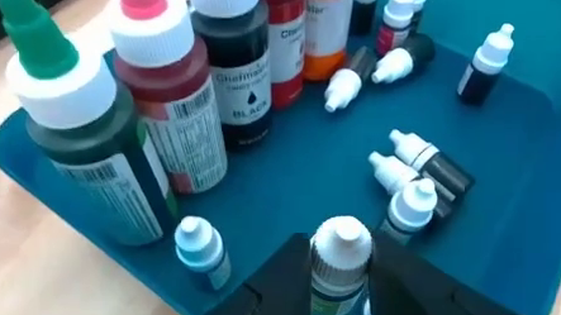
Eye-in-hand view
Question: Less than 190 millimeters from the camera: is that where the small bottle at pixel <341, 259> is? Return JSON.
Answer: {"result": true}

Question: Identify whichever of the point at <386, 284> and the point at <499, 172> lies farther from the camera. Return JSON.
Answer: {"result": "point at <499, 172>"}

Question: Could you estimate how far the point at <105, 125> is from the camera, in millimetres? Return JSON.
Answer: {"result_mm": 136}

